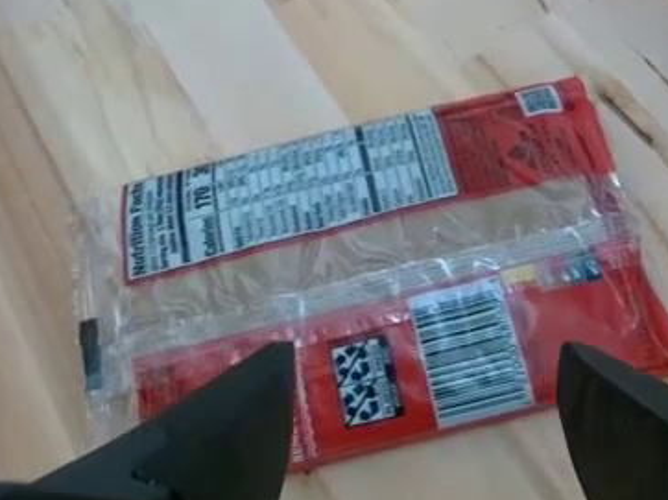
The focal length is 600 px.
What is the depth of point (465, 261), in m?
0.180
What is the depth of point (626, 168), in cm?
20.0
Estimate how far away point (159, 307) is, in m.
0.189
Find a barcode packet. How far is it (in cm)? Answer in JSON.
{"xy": [410, 242], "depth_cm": 18.4}
